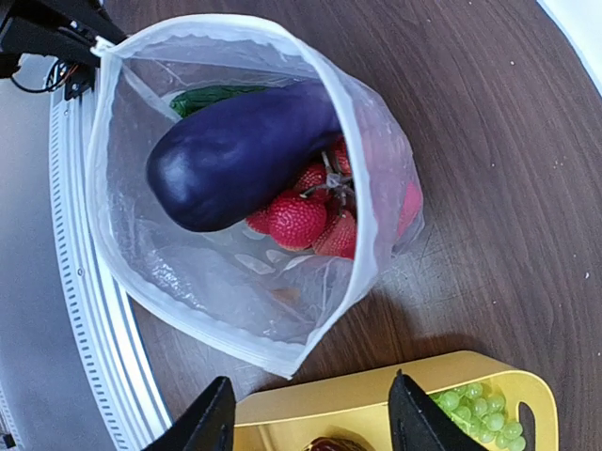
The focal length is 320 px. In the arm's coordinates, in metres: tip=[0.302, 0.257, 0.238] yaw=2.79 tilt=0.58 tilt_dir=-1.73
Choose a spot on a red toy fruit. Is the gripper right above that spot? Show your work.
Red toy fruit: pixel (297, 218)
Where the gripper would land: (339, 311)
Offset right in the picture: about -0.018 m
Offset up in the picture: about 0.073 m
Picture right, in the arm's axes = (cos(yaw), sin(yaw)) = (cos(2.79), sin(2.79)) = (-0.939, 0.344)
Picture up, in the arm's axes = (-sin(yaw), cos(yaw)) = (-0.344, -0.939)
Move = offset right * picture right + offset up * picture up = -0.018 * (-0.939, 0.344) + 0.073 * (-0.344, -0.939) = (-0.008, -0.075) m
Goal = tip + move = (0.302, 0.257) + (-0.008, -0.075) = (0.294, 0.182) m
Distance to move = sqrt((-0.008)^2 + (-0.075)^2) = 0.075 m
Lined up (within 0.02 m)? 0.075 >= 0.02, so no
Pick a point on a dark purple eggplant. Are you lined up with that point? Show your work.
Dark purple eggplant: pixel (229, 157)
Where the gripper would land: (339, 311)
Offset right in the picture: about -0.047 m
Offset up in the picture: about 0.100 m
Picture right, in the arm's axes = (cos(yaw), sin(yaw)) = (cos(2.79), sin(2.79)) = (-0.939, 0.344)
Picture up, in the arm's axes = (-sin(yaw), cos(yaw)) = (-0.344, -0.939)
Move = offset right * picture right + offset up * picture up = -0.047 * (-0.939, 0.344) + 0.100 * (-0.344, -0.939) = (0.010, -0.110) m
Goal = tip + move = (0.302, 0.257) + (0.010, -0.110) = (0.312, 0.147) m
Distance to move = sqrt(0.010^2 + (-0.110)^2) = 0.110 m
Lined up (within 0.02 m)? 0.110 >= 0.02, so no
